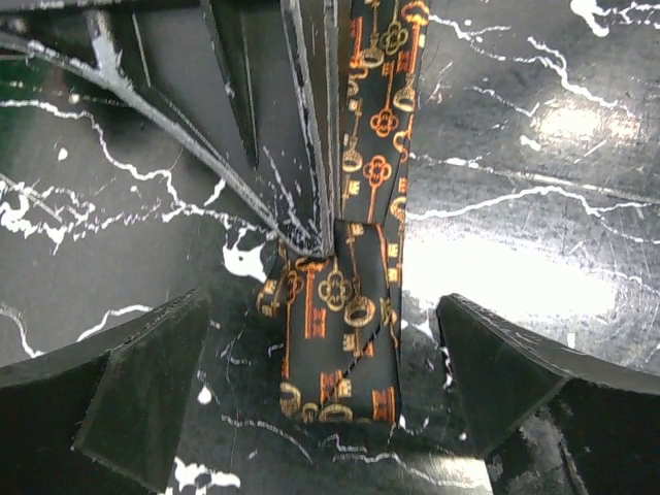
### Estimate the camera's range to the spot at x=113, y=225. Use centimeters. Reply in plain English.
Measured from the camera, the spot at x=113, y=225 is 17 centimeters away.

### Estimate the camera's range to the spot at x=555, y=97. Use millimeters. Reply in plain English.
The range from the camera to the spot at x=555, y=97 is 159 millimeters.

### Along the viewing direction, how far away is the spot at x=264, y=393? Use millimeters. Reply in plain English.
From where the picture was taken, the spot at x=264, y=393 is about 158 millimeters away.

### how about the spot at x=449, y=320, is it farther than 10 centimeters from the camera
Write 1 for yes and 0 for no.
1

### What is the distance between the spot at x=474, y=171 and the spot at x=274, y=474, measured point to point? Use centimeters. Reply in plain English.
In the real scene, the spot at x=474, y=171 and the spot at x=274, y=474 are separated by 14 centimeters, point to point.

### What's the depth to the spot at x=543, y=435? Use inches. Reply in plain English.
The spot at x=543, y=435 is at a depth of 3 inches.

